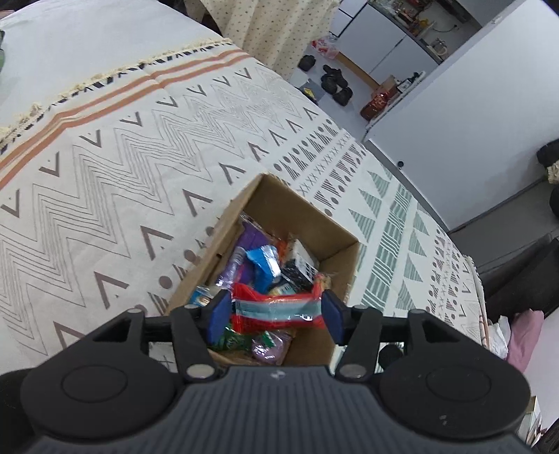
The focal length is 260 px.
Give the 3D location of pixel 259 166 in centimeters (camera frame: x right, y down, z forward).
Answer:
(-2.9, -11.1, 43.2)

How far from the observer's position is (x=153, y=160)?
1.120ft

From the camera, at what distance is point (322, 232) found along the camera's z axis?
329mm

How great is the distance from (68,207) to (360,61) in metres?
2.793

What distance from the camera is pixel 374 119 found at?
1661 millimetres

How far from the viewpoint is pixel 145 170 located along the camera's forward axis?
1.075ft

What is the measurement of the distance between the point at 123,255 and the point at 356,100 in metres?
2.135

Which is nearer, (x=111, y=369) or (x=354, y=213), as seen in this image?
(x=111, y=369)

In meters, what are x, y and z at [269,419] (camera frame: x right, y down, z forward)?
(-0.001, 0.039, 0.043)

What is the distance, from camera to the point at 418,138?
4.491ft

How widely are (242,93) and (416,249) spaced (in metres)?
0.548

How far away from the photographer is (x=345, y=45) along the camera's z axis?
208.6cm

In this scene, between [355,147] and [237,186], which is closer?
[237,186]

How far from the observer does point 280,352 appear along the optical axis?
27.9 centimetres

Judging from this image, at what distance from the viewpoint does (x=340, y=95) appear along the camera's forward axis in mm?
1662

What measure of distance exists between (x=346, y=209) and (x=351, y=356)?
0.454m

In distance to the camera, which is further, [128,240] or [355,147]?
[355,147]

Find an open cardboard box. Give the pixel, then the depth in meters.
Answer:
[300,210], 0.315 meters
